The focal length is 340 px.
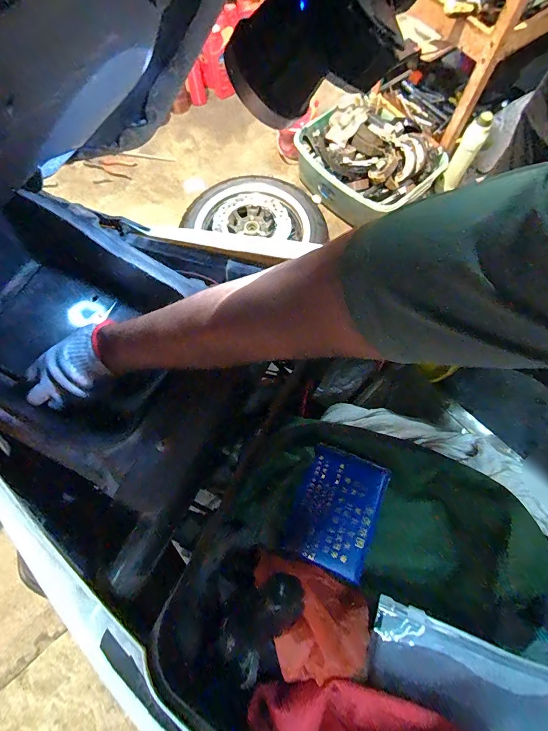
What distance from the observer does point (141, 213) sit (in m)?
1.295

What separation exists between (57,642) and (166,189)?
1448 mm

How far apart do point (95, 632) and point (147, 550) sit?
6.5 centimetres

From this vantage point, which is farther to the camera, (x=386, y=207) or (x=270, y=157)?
(x=270, y=157)

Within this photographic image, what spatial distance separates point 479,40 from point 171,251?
1.027 metres

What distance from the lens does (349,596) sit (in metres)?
0.282

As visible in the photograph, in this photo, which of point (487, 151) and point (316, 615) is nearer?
point (316, 615)

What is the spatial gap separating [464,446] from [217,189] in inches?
43.54

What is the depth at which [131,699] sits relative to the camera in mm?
270

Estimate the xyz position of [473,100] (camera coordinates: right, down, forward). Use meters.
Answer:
(0.579, -0.769, 0.999)

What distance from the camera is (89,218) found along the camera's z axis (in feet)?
1.384

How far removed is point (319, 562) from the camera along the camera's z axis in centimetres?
30.3

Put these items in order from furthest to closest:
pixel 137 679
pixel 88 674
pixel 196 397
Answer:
1. pixel 88 674
2. pixel 196 397
3. pixel 137 679

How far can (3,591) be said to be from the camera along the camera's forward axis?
2.989ft

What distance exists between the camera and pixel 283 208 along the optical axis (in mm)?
1101

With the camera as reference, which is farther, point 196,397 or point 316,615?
point 196,397

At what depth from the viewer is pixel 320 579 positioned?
0.965ft

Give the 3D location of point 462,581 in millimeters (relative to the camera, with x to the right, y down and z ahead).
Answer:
(155, 178, 283)

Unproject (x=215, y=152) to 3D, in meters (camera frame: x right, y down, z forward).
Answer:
(-0.228, -0.832, 1.345)

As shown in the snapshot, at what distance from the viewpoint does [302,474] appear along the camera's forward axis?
1.095 feet

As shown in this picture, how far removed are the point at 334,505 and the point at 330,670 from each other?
4.56 inches

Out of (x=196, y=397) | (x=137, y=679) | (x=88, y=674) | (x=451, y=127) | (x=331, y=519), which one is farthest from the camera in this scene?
(x=451, y=127)

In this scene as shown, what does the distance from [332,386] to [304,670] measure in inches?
10.07
